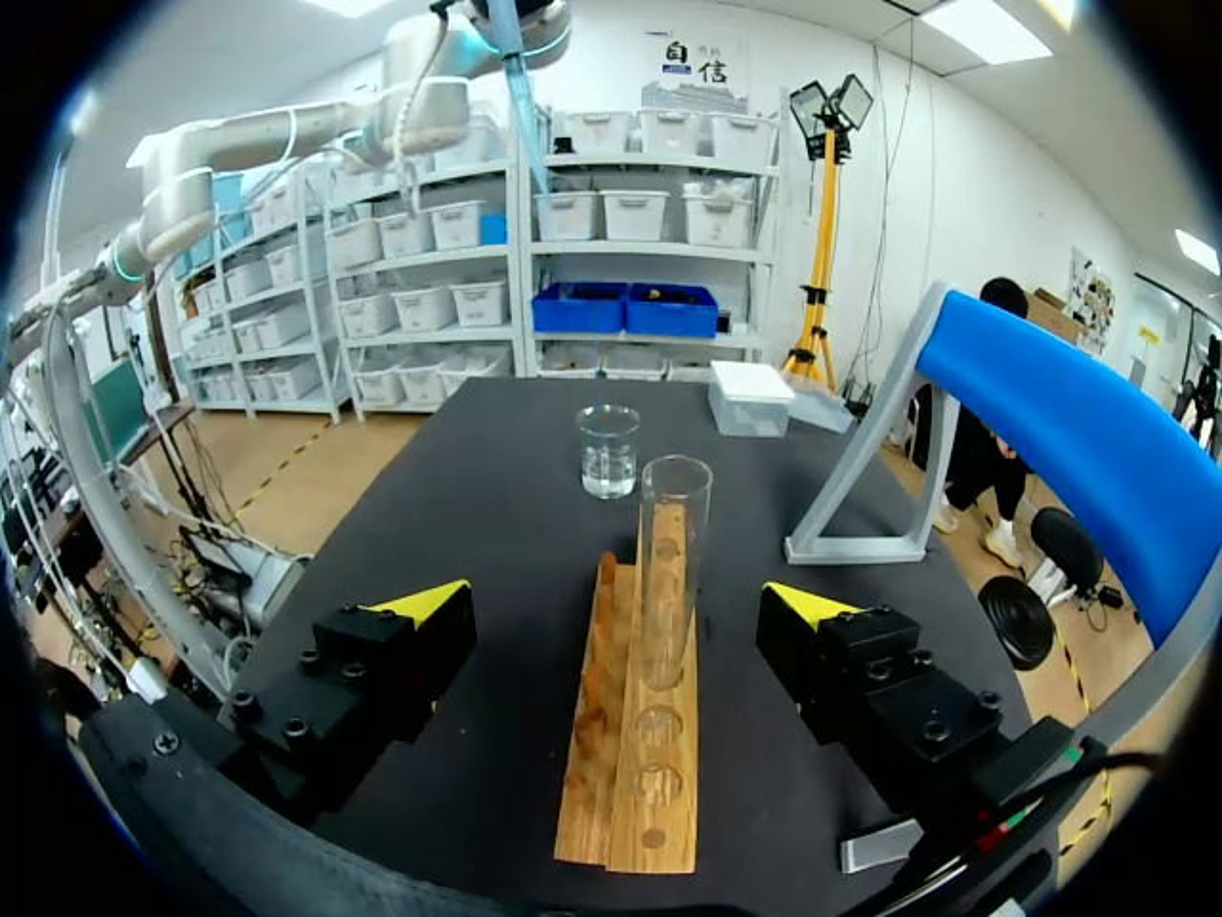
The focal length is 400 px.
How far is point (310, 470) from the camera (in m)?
1.71
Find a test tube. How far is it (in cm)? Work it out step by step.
Location: (663, 543)
Edge pixels: (641, 571), (698, 573)
Size in pixels = √((698 - 641)² + (573 - 571)²) = 57 px
Real size ≈ 1.9 cm
Distance from the camera = focal length · real size / size in pixels = 400 · 1.9 / 57 = 13.3 cm
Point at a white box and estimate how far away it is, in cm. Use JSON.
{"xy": [634, 211], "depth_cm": 153.7}
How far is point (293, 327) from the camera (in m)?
2.07
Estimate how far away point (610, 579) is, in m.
0.31
